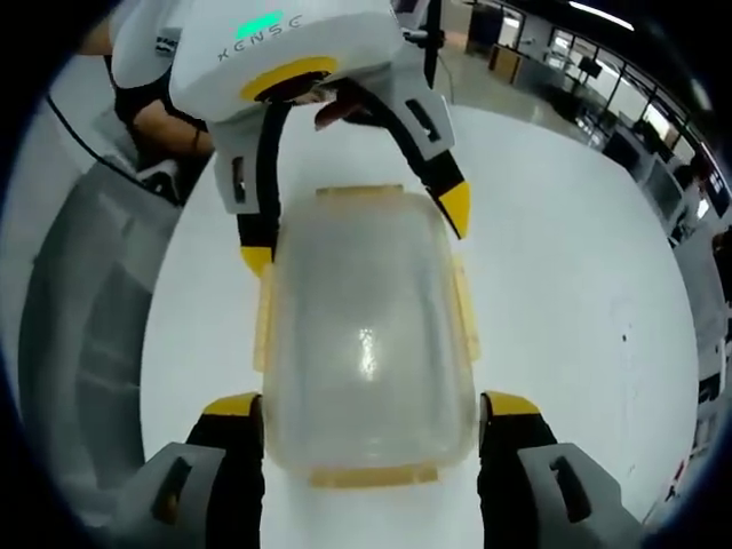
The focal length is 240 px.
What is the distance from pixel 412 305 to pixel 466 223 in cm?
6.4

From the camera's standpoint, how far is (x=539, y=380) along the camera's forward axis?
0.167 metres

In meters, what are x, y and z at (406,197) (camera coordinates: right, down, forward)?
(0.026, -0.060, 0.166)

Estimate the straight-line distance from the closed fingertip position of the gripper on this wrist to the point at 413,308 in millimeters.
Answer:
44

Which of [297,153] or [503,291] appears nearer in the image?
[503,291]

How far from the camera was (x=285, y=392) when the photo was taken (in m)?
0.118

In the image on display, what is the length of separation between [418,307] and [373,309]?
0.027 metres

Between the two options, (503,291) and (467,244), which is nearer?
(503,291)

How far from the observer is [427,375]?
0.419 ft

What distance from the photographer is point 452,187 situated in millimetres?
126

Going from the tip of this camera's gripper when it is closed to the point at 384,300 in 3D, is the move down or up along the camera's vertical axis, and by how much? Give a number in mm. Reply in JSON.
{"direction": "up", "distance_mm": 44}

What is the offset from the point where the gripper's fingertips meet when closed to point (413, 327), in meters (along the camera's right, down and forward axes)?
(0.014, -0.028, 0.011)

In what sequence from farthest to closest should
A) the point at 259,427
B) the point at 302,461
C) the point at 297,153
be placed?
the point at 297,153 → the point at 302,461 → the point at 259,427

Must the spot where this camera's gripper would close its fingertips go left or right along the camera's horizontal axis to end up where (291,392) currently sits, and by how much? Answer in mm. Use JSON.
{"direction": "left", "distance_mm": 55}

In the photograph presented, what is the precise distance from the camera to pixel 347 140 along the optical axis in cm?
30.8

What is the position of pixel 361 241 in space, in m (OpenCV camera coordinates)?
(-0.005, -0.025, 0.154)

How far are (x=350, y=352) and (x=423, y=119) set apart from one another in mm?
131

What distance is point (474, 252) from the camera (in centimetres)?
22.4

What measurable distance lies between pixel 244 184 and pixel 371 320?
0.107 meters

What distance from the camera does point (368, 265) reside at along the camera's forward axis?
14.9 cm

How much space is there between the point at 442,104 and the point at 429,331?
0.125m

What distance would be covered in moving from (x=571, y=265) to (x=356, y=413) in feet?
0.945

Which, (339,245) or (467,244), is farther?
(467,244)

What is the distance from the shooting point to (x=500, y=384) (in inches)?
6.65

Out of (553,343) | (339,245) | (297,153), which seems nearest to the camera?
(339,245)

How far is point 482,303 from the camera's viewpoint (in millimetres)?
201

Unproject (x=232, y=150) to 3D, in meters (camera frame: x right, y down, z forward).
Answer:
(-0.070, -0.067, 0.096)
